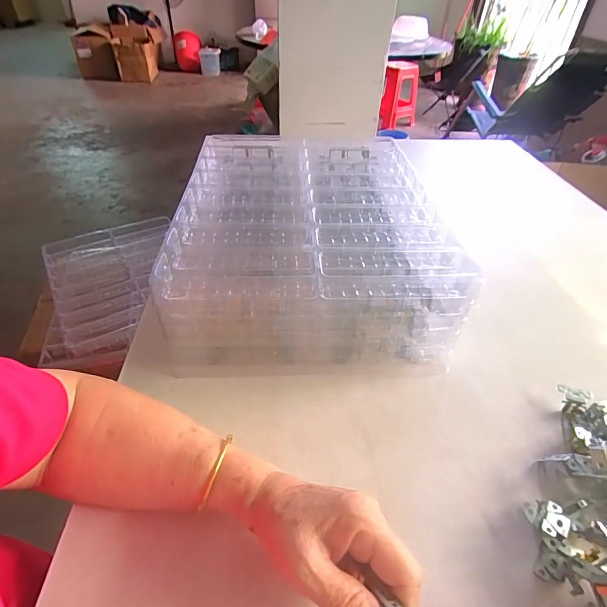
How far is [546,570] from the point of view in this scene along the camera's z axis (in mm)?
311

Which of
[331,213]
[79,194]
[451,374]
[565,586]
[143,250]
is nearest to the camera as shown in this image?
[565,586]

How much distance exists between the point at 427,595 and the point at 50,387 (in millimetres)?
352

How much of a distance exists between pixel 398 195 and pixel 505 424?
368 mm

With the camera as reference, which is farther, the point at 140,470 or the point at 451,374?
the point at 451,374

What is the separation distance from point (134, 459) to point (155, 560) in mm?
83

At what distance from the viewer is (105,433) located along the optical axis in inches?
12.47

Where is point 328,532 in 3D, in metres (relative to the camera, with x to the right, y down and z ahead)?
(0.017, 0.153, 0.248)

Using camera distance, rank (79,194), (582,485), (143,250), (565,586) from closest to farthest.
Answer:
(565,586) → (582,485) → (143,250) → (79,194)

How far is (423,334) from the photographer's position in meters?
0.44

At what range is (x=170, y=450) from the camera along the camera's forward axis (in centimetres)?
31.3

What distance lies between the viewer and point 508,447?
0.40 m

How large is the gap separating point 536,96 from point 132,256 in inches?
97.76

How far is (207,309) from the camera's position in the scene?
395 millimetres

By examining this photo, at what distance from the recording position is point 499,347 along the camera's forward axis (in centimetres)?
50.4

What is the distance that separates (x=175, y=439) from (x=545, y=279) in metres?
0.64

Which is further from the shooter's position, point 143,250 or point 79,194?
point 79,194

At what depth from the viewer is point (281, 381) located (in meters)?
0.45

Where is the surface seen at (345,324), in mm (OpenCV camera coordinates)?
(48, 23, 420)

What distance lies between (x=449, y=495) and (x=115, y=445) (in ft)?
1.01

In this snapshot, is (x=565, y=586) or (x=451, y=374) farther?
(x=451, y=374)

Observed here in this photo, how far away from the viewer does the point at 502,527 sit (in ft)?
1.10

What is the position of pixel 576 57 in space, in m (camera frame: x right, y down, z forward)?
(1.387, -1.246, 1.884)
